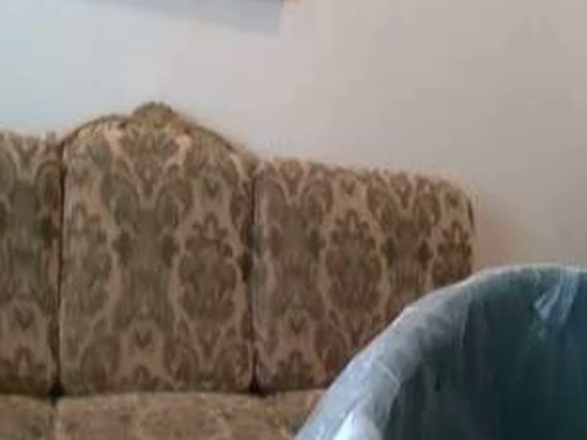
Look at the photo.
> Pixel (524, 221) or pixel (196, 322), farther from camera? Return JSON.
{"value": "pixel (524, 221)"}
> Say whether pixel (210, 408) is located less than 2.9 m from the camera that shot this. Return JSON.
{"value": true}
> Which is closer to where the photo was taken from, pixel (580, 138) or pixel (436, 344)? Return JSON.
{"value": "pixel (436, 344)"}
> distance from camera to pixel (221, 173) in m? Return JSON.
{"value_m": 1.90}
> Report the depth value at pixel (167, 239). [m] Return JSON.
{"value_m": 1.81}
